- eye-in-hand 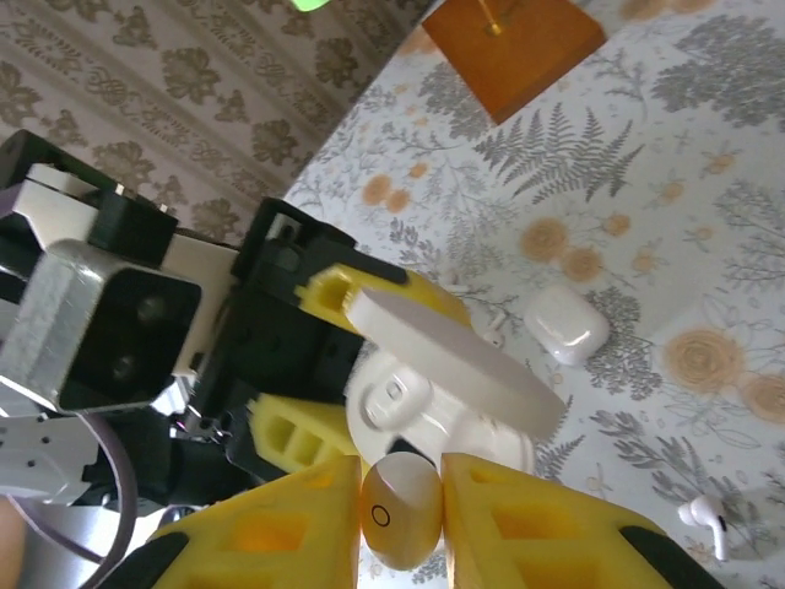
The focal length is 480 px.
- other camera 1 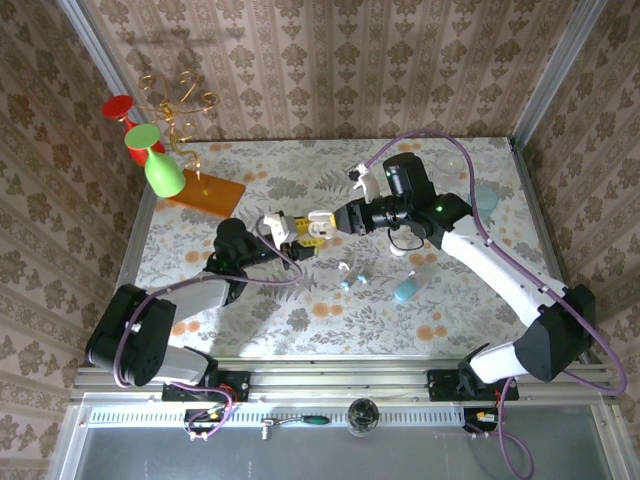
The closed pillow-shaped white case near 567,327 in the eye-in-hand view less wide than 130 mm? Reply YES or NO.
YES.
